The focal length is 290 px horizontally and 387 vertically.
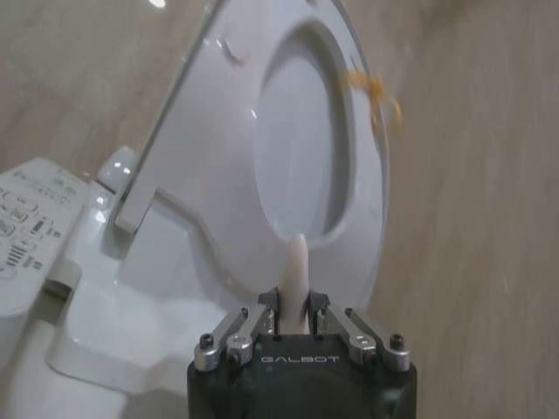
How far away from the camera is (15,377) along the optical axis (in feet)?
0.688

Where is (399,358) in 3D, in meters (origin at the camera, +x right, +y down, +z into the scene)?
(0.047, 0.044, 0.112)

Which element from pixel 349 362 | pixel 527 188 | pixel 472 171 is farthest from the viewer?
pixel 472 171

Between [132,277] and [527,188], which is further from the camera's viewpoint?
[527,188]

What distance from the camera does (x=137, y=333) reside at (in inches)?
11.73

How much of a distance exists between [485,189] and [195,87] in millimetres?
730

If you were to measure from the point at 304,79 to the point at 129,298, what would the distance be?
0.387 m

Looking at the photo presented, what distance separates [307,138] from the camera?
1.688 feet

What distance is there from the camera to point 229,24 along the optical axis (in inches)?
13.85

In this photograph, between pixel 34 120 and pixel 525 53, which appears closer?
pixel 34 120

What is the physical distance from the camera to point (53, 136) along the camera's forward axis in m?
0.512

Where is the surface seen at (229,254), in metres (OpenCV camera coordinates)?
(-0.072, 0.042, 0.380)

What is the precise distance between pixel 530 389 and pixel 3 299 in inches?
28.54

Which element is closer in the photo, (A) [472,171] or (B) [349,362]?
(B) [349,362]

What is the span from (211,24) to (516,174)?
0.733m

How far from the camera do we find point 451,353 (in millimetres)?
620

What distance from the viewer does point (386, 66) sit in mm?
1017

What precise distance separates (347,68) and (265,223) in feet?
0.970

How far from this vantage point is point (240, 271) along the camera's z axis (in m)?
0.395

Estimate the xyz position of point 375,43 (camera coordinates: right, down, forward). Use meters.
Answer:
(0.320, -0.439, 0.972)

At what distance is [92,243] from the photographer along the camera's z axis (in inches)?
12.02

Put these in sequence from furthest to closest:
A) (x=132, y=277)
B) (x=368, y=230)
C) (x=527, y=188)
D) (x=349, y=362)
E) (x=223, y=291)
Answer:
1. (x=527, y=188)
2. (x=368, y=230)
3. (x=223, y=291)
4. (x=132, y=277)
5. (x=349, y=362)

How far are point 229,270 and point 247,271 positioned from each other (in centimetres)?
2.6
